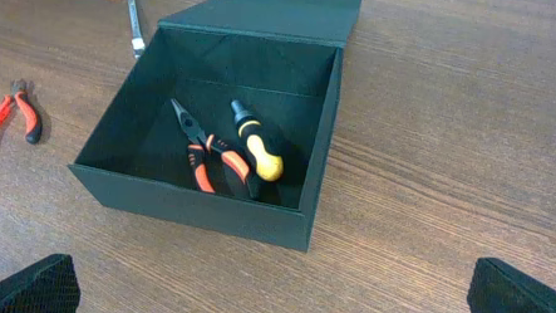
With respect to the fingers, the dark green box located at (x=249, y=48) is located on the left.
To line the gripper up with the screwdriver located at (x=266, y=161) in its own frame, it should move 0.3 inches left and 4.6 inches down.
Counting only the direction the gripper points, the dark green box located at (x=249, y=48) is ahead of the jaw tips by 13.9 inches.
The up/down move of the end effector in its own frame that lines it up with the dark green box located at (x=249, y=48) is 1.2 inches down.
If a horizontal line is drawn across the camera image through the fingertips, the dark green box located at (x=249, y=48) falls above it.
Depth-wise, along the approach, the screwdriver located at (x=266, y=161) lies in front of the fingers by 10.5 inches.
